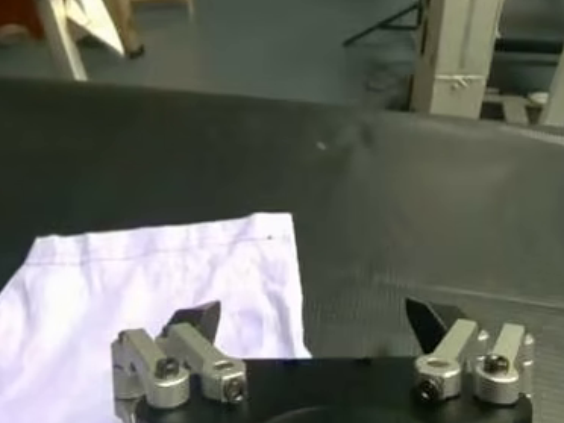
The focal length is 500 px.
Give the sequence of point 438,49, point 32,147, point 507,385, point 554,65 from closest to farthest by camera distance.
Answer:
point 507,385 → point 32,147 → point 438,49 → point 554,65

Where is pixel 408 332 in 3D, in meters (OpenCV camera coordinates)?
(0.062, 0.059, 0.243)

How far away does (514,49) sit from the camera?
1963mm

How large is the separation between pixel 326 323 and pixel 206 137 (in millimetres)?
178

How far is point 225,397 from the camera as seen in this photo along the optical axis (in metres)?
0.149

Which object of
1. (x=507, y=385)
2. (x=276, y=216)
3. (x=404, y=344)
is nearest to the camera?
(x=507, y=385)

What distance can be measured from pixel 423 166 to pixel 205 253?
0.154 m

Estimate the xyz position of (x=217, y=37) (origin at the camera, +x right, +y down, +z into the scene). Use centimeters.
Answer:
(-30.2, -81.9, 231.8)

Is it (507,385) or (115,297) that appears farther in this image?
(115,297)

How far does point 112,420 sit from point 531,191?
0.872 ft

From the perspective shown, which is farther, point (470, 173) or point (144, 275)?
point (470, 173)

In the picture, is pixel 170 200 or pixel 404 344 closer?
pixel 404 344

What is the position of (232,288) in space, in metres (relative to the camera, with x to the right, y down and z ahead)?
(-0.026, 0.041, 0.267)

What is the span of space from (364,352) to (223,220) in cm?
11.7

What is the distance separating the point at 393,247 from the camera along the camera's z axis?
0.282 meters

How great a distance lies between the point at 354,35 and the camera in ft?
7.408

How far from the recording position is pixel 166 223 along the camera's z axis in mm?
306

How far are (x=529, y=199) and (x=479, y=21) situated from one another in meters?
0.796

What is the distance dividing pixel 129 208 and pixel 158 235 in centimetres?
3.4

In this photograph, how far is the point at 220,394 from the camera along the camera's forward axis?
14.9 cm

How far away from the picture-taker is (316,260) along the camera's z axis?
0.278 meters

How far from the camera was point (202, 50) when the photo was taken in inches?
87.55

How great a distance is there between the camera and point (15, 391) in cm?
23.0
